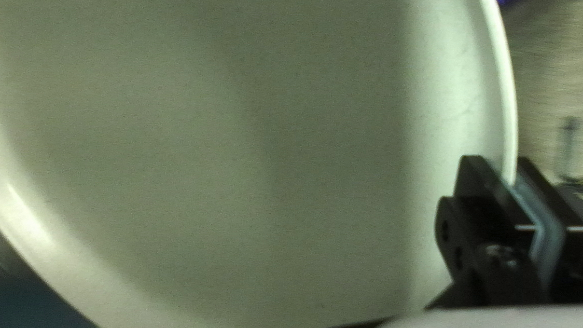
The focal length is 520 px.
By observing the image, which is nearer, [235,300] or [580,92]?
[235,300]

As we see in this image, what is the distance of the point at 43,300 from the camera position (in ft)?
1.368

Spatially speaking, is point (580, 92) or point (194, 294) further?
point (580, 92)

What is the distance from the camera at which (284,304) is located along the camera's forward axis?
20.4 cm

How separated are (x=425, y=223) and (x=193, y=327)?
109mm

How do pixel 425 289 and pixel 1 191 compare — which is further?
pixel 1 191

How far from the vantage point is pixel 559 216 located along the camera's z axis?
122mm

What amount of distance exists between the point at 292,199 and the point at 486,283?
0.104 metres

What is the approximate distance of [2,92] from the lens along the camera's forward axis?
8.33 inches

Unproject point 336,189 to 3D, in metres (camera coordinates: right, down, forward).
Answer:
(0.017, 0.009, 0.191)

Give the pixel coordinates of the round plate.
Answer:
(212,129)

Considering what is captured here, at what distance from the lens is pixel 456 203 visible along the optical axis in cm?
14.2

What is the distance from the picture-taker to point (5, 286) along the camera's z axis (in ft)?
1.368

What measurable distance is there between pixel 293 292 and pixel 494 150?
3.82 inches

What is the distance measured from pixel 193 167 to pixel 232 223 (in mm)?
28

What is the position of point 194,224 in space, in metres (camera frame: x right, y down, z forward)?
(-0.041, 0.026, 0.219)

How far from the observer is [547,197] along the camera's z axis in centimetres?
13.0

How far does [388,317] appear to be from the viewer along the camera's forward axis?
0.182 metres
